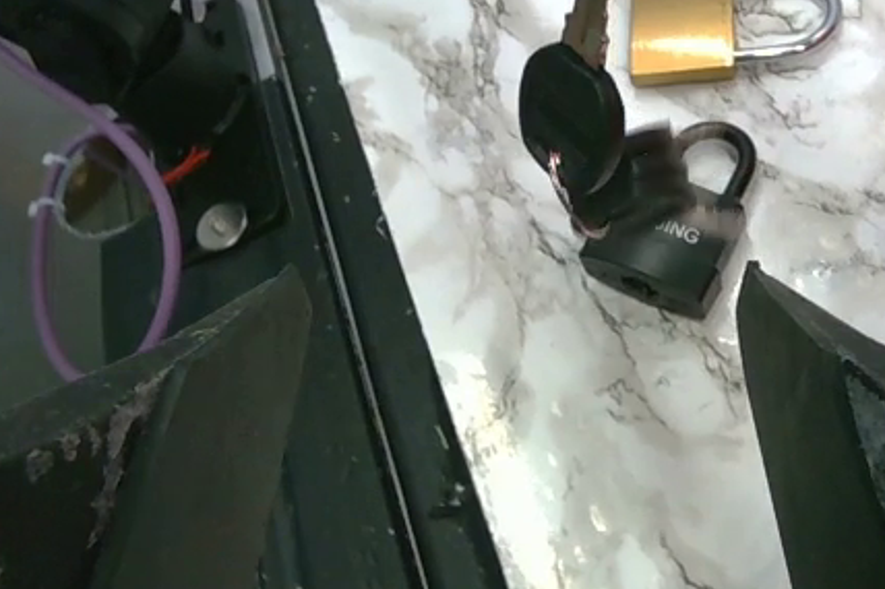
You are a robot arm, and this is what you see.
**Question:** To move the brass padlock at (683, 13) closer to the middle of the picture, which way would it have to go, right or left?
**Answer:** left

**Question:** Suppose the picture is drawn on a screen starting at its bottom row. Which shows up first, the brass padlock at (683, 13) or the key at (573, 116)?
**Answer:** the key

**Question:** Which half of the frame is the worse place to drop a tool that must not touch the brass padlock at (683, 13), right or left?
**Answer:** right

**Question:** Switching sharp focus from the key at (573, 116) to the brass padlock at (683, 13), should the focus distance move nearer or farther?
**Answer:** farther

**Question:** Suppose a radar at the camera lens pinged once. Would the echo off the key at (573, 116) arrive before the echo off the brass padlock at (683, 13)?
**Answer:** yes

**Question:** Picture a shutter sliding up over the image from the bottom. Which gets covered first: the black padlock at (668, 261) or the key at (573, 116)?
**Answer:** the black padlock

